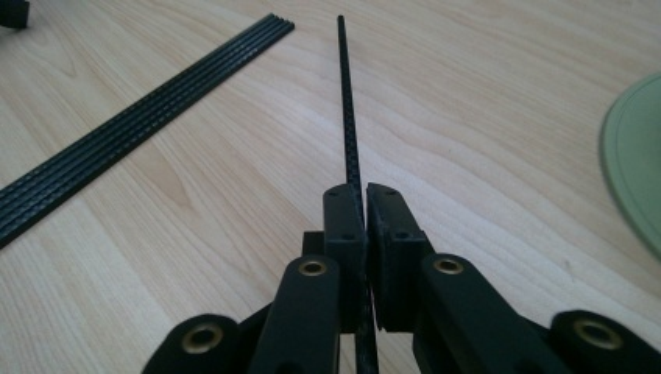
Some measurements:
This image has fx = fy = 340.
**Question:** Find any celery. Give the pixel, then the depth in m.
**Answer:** I don't see any celery in this image.

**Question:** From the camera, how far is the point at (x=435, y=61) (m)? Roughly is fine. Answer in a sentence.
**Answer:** The camera's distance to the point at (x=435, y=61) comes out to 0.22 meters.

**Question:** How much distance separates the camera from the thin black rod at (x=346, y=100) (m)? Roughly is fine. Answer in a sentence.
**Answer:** The thin black rod at (x=346, y=100) sits 0.17 meters from the camera.

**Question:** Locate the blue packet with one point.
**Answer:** I'd need a view that shows the blue packet, and this one doesn't.

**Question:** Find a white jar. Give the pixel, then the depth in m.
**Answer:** I don't see the white jar anywhere in the frame.

